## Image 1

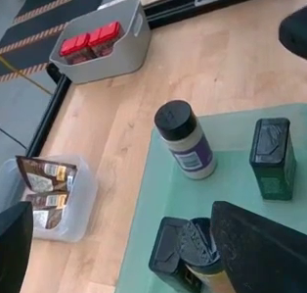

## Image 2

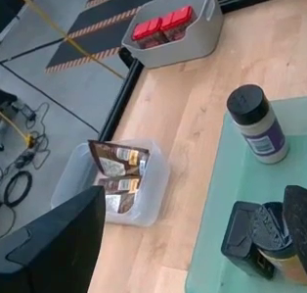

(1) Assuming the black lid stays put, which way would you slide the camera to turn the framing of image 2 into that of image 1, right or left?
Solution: Right
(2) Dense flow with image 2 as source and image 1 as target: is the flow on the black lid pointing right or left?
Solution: Left
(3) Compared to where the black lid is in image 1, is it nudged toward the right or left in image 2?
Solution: Right
